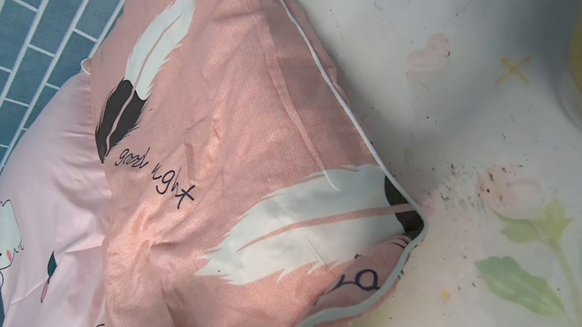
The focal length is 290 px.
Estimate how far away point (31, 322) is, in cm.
41.4
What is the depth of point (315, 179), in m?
0.230
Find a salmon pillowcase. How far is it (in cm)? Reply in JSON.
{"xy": [265, 231], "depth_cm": 22.7}
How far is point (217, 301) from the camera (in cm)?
24.8
